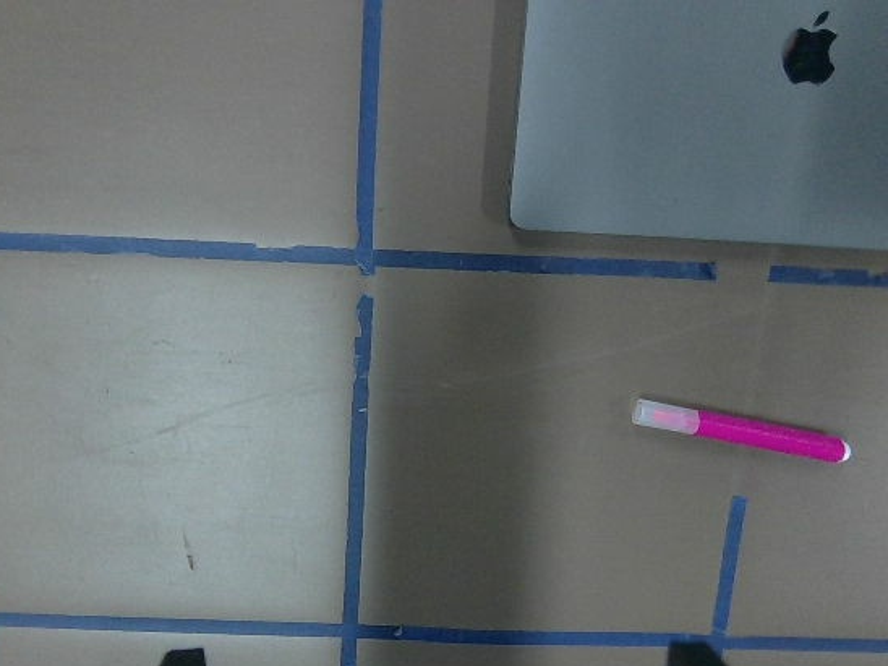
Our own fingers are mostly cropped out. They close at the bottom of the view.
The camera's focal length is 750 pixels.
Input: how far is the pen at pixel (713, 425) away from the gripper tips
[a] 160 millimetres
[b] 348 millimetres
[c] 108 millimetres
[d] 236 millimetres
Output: [b]
